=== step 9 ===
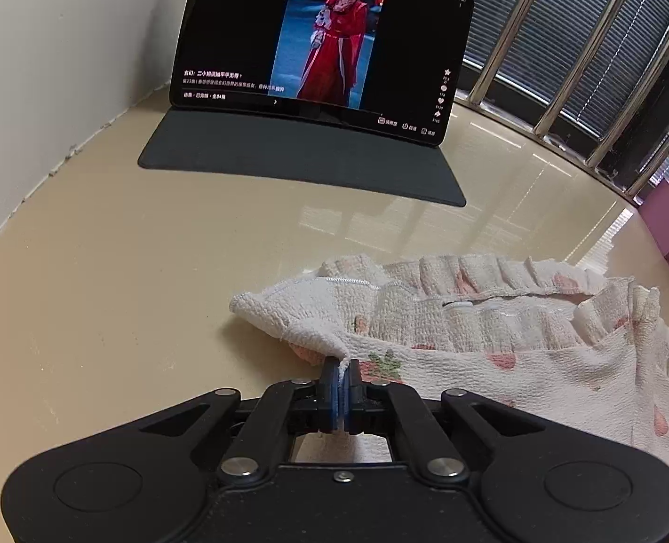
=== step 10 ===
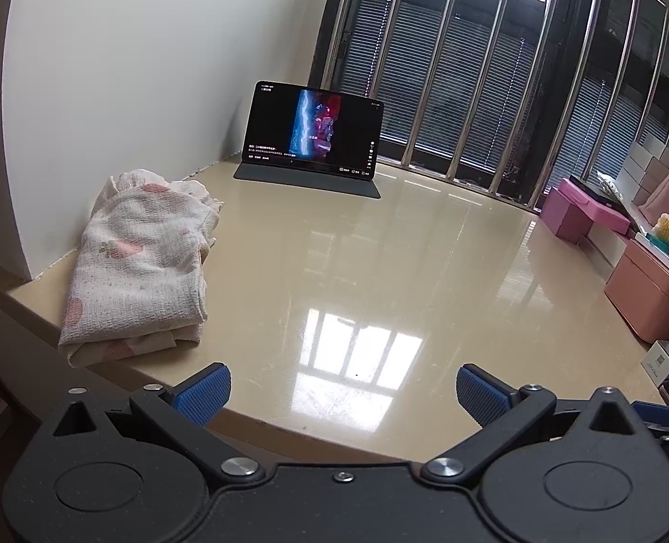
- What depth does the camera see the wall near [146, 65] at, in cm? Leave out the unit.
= 36.3
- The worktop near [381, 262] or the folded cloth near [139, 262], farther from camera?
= worktop
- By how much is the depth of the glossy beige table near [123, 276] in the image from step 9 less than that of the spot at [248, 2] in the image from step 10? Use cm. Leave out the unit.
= 34.2
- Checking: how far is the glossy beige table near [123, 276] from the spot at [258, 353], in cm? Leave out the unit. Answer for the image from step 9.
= 9.4
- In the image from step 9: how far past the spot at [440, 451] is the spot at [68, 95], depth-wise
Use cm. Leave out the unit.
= 13.0
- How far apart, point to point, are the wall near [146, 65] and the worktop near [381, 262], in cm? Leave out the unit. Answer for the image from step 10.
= 42.6
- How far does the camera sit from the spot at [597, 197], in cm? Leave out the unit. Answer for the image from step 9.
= 44.0
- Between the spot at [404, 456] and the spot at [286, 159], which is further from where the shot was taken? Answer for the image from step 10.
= spot at [286, 159]
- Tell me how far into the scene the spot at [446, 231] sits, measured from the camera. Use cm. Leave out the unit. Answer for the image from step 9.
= 27.1
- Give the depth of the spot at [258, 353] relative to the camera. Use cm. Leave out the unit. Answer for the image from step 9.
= 17.3
